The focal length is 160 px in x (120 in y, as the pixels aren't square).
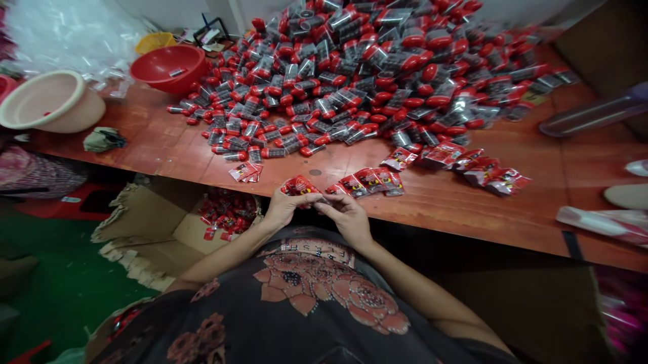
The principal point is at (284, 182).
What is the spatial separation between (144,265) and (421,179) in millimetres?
892

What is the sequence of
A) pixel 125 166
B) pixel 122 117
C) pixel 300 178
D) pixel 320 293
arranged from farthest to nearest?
1. pixel 122 117
2. pixel 125 166
3. pixel 300 178
4. pixel 320 293

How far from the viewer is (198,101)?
1.807ft

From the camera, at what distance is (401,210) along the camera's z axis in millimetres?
372

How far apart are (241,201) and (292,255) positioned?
543 millimetres

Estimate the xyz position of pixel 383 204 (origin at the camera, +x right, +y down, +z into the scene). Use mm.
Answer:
(239, 71, 381)

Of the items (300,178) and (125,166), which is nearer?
(300,178)

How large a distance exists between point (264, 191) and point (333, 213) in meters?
0.211

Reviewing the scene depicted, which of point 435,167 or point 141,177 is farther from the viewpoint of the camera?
point 141,177

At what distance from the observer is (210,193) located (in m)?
0.861

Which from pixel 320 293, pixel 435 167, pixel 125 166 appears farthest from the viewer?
pixel 125 166

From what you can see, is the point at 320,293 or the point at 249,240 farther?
the point at 249,240

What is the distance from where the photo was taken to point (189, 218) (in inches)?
33.18

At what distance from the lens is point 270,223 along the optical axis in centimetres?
28.7

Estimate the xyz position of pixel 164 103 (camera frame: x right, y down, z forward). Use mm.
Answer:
(-459, -402, 614)

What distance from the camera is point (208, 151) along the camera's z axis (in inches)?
20.07

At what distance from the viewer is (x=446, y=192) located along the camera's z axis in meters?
0.376

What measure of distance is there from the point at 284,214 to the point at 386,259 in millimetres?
196

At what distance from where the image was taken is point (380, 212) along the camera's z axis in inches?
14.81

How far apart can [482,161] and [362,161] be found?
250 mm

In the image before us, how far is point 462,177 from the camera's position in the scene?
380 mm

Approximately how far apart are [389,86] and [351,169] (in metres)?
0.268

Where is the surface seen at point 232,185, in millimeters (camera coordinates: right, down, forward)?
(-147, 13, 457)
